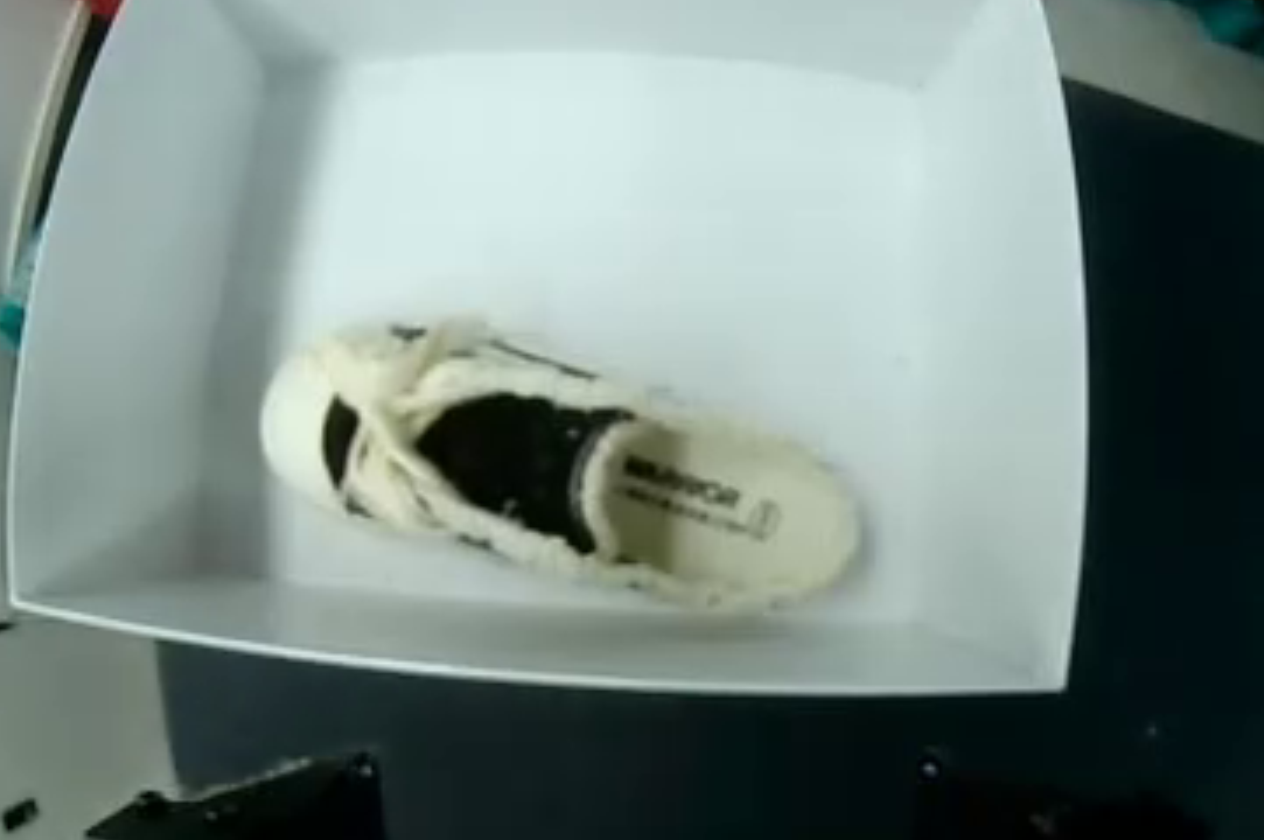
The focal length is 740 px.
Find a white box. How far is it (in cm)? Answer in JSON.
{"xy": [705, 131], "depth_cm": 34.1}
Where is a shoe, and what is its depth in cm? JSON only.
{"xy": [470, 439], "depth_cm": 28.9}
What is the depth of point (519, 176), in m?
0.34
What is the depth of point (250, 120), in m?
0.33
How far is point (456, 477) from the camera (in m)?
0.29
